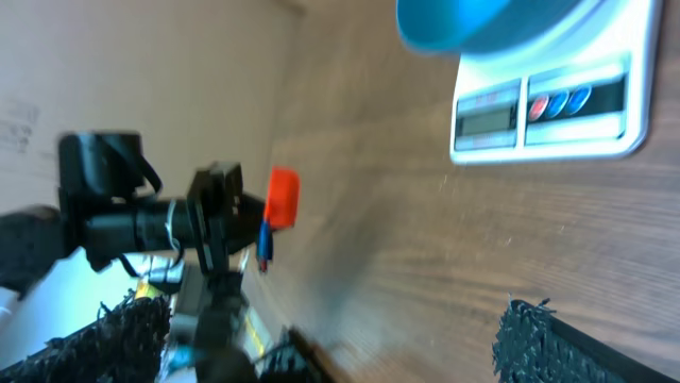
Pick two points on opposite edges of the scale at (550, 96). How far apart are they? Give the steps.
Real span ~ 15.1 cm
Edges: (457, 81), (651, 81)
Span in pixels = 651 - 457 = 194 px
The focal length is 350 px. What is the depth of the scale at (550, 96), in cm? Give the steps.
Distance from the camera = focal length * real span / span in pixels = 350 * 15.1 / 194 = 27.2 cm
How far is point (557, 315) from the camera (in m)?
0.237
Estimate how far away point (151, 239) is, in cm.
33.5
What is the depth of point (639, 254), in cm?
20.5
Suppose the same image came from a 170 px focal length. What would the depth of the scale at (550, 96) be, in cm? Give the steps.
Distance from the camera = focal length * real span / span in pixels = 170 * 15.1 / 194 = 13.2 cm
